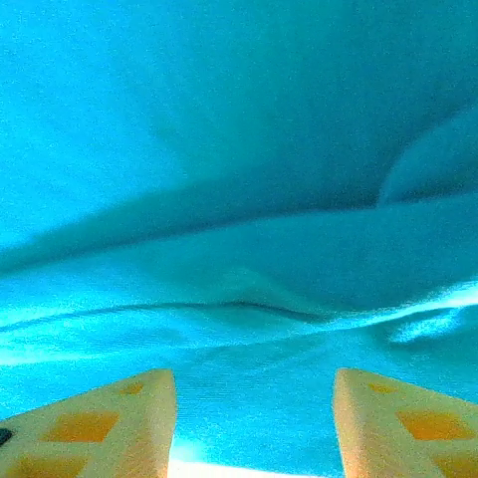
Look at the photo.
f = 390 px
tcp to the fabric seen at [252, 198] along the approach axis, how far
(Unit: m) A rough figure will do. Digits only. 0.03
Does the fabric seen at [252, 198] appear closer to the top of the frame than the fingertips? yes
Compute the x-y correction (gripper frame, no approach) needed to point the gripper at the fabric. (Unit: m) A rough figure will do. 0.00 to the left / 0.04 up
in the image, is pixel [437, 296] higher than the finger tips yes
